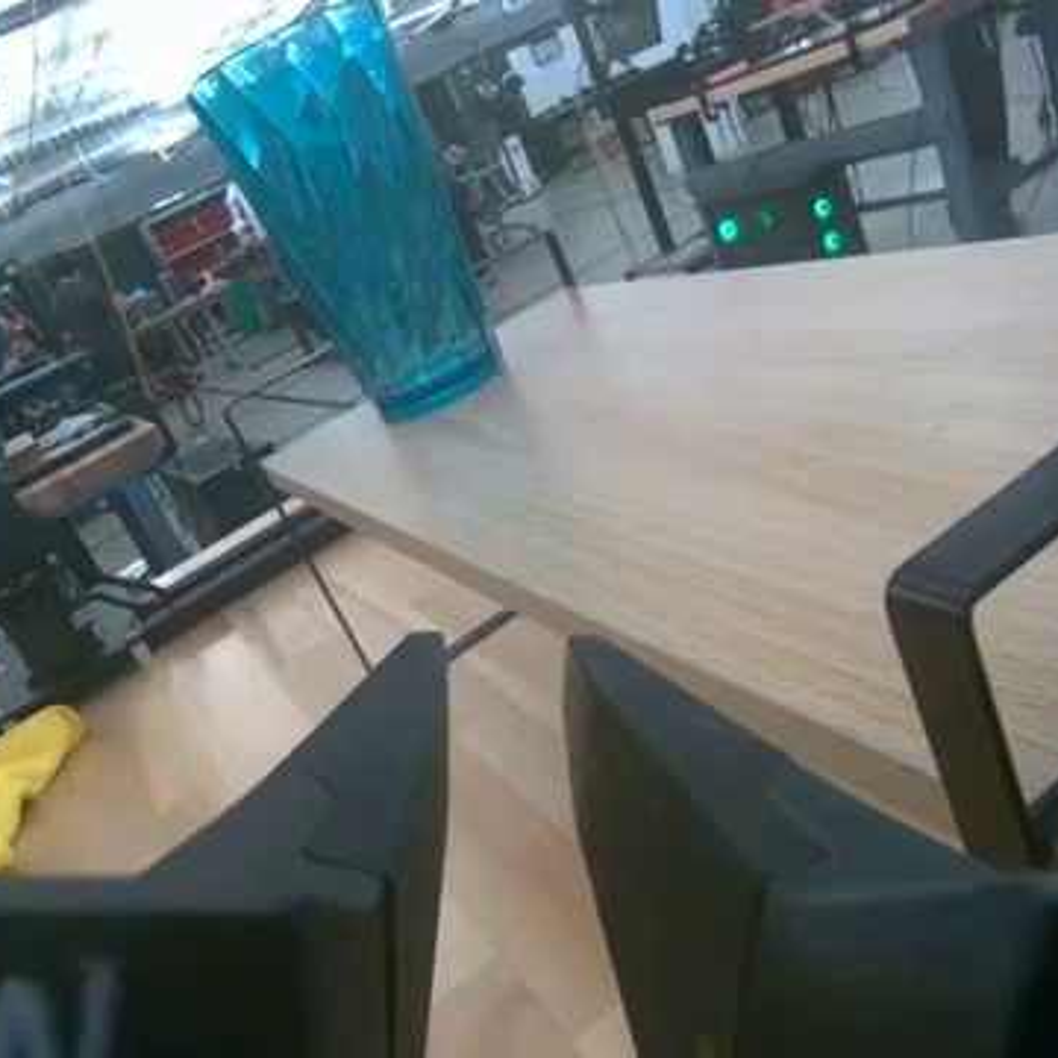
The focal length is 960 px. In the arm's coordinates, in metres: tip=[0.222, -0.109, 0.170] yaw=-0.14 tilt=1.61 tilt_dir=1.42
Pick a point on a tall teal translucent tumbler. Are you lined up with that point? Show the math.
Tall teal translucent tumbler: pixel (304, 107)
Going straight down, the gripper lands at: (656, 966)
Error right in the picture ~ -0.019 m
Error up in the picture ~ 0.311 m
Picture right, in the arm's axes = (cos(yaw), sin(yaw)) = (cos(-0.14), sin(-0.14)) = (0.990, -0.140)
Picture up, in the arm's axes = (-sin(yaw), cos(yaw)) = (0.140, 0.990)
Move = error right * picture right + error up * picture up = -0.019 * (0.990, -0.140) + 0.311 * (0.140, 0.990) = (0.025, 0.311) m
Goal = tip + move = (0.222, -0.109) + (0.025, 0.311) = (0.247, 0.202) m
Length of the move = sqrt(0.025**2 + 0.311**2) = 0.312 m
Lined up (within 0.02 m)? 0.312 >= 0.02, so no
